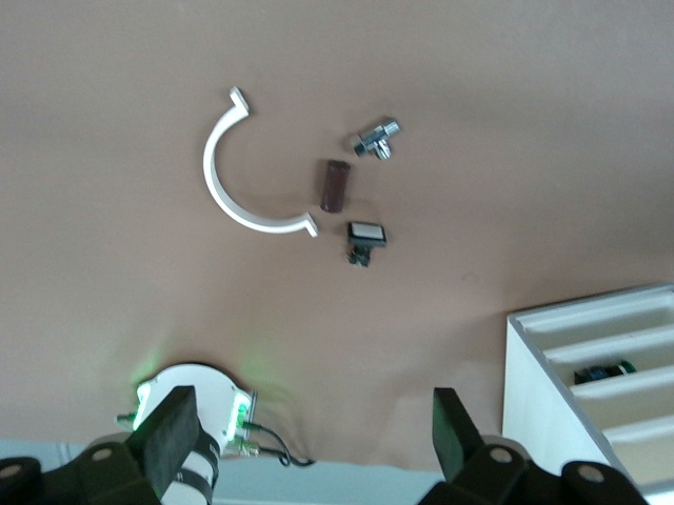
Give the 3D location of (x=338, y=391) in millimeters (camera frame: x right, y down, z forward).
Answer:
(-3, 245, 739)

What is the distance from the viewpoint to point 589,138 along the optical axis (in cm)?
52.0

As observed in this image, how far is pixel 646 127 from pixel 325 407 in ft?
2.160

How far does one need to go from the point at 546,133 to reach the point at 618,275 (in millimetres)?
293

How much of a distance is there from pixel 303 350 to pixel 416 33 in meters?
0.487

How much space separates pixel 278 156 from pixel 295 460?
2.083 feet

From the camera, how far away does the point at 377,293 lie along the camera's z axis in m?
0.627

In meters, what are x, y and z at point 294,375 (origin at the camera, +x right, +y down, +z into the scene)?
(-0.080, 0.205, 0.708)

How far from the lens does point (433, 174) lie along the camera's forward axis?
1.741 feet

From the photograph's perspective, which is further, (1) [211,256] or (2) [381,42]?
(1) [211,256]

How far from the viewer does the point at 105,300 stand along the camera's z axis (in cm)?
59.8

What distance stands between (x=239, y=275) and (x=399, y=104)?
1.044ft

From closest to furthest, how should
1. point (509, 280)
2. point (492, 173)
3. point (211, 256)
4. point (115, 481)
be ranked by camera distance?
1. point (115, 481)
2. point (492, 173)
3. point (211, 256)
4. point (509, 280)

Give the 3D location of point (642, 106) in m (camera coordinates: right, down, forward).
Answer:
(0.377, -0.187, 0.504)

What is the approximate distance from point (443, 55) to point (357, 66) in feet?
0.321

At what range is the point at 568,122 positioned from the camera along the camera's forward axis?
0.507 m

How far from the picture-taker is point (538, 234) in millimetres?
592

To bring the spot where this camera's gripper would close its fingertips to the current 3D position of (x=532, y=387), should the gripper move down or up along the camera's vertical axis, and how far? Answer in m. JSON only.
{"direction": "down", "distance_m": 0.135}

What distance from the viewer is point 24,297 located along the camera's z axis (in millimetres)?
585

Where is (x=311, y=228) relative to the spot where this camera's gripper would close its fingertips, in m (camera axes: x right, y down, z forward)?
(-0.028, -0.099, 0.372)

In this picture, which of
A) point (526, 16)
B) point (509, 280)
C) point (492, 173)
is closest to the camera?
point (526, 16)

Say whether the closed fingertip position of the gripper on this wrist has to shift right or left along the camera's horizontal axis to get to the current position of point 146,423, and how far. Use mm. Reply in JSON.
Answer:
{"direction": "left", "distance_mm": 48}

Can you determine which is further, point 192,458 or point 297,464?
point 297,464

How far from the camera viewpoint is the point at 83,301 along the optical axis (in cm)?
59.6

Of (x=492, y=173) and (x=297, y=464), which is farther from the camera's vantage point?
(x=297, y=464)

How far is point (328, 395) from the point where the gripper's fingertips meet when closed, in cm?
60.8

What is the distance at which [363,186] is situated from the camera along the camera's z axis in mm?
533
